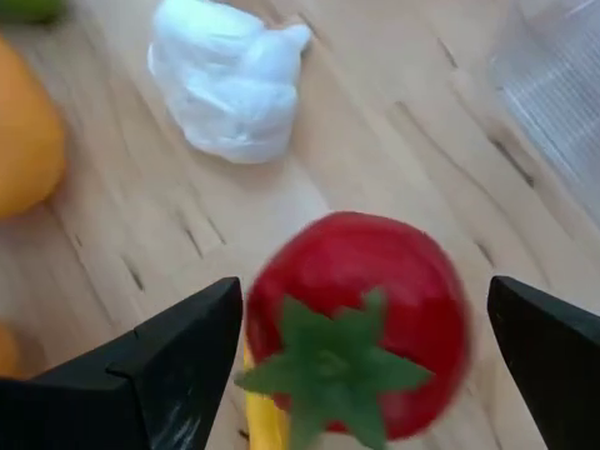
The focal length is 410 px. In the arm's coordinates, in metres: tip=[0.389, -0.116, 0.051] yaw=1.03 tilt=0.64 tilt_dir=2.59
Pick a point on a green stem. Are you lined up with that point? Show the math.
Green stem: at (354, 326)
Spot straight below the gripper: (367, 296)
Error right in the picture ≈ -0.004 m
Error up in the picture ≈ -0.008 m
Picture right, in the arm's axes = (cos(yaw), sin(yaw)) = (cos(1.03), sin(1.03)) = (0.515, 0.857)
Picture up, in the arm's axes = (-sin(yaw), cos(yaw)) = (-0.857, 0.515)
Move = error right × picture right + error up × picture up = -0.004 × (0.515, 0.857) + (-0.008) × (-0.857, 0.515) = (0.005, -0.008) m
New position = tip + move = (0.389, -0.116) + (0.005, -0.008) = (0.394, -0.124) m
Distance to move = √(0.005² + (-0.008)²) = 0.009 m
Lined up (within 0.02 m)? 0.009 < 0.02, so yes
